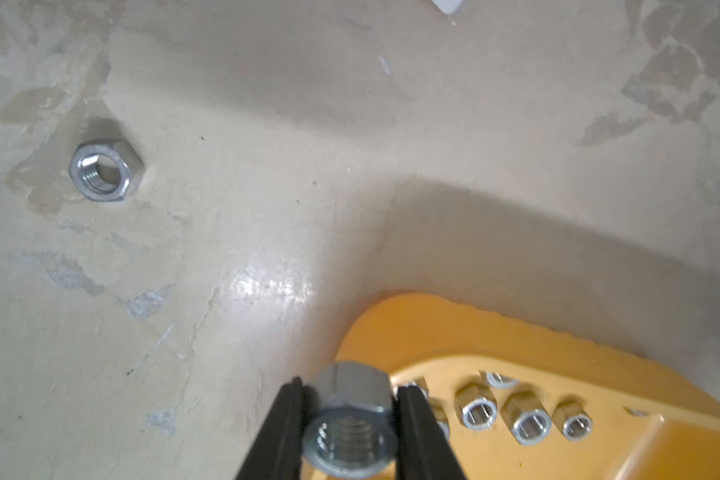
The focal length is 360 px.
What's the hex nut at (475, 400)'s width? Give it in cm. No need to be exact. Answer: 2
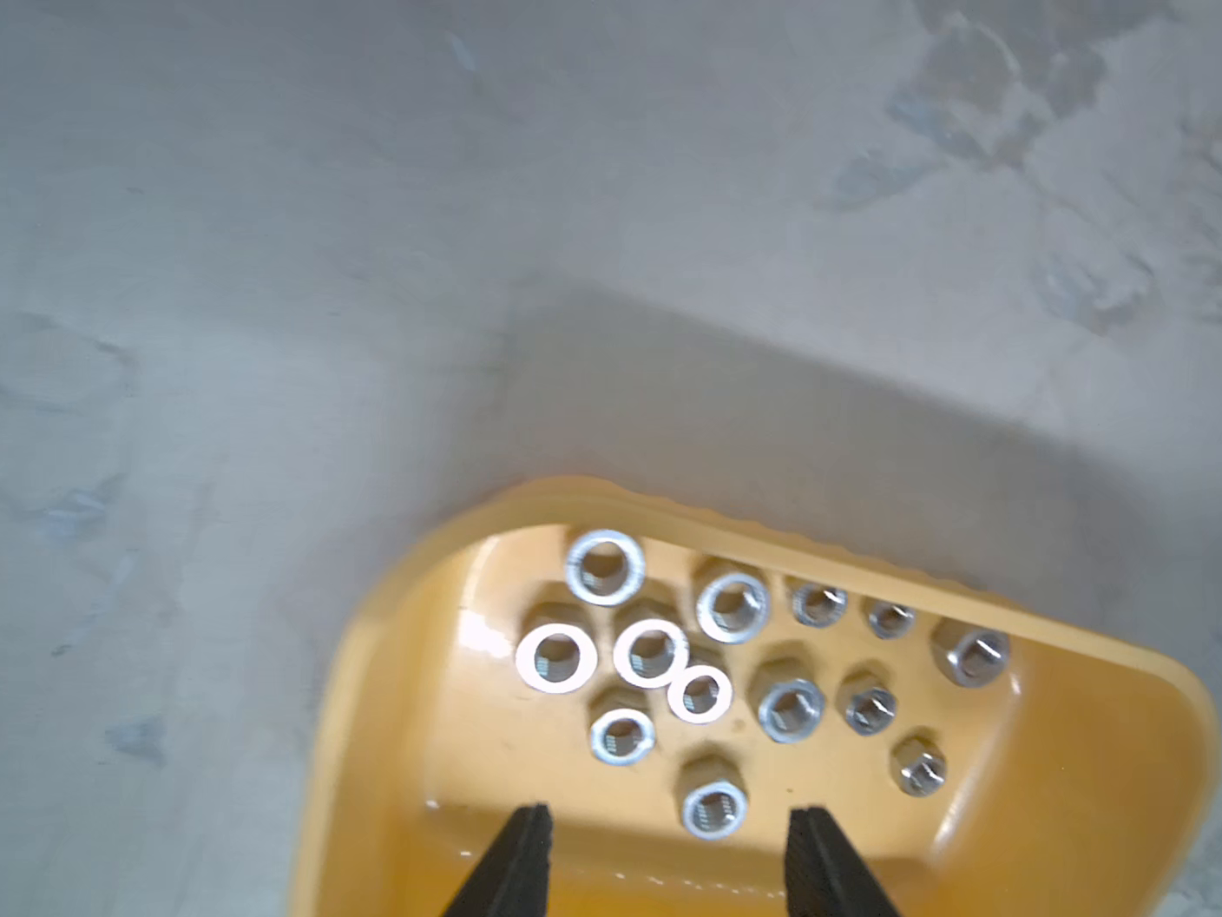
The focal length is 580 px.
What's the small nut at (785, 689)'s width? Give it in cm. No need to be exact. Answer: 2
